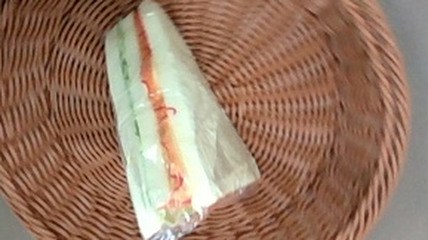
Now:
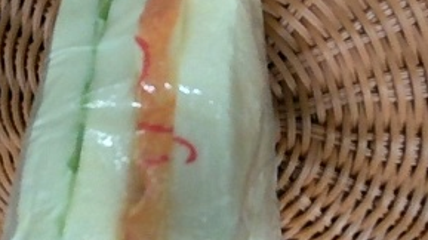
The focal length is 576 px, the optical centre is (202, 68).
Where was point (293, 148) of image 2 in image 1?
[232, 103]
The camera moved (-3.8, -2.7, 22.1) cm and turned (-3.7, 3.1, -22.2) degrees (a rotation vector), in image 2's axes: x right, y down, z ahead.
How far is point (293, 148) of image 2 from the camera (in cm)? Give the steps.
In image 1: (232, 103)
Lens distortion: small
Corrected for the turn = (232, 103) rotated by (3.7, -3.1, 22.2) degrees = (193, 69)
Disparity in x = 193 - 293 = -100 px
Pixels from centre = 193 - 202 = -9 px
Depth = (focal length * move right - pixels from centre * move ahead) / disparity = (576 * (-3.8) - (-9) * 22.1) / (-100) = (-2188.8 - (-198.9)) / (-100) = -1989.9 / (-100) = 19.9 cm
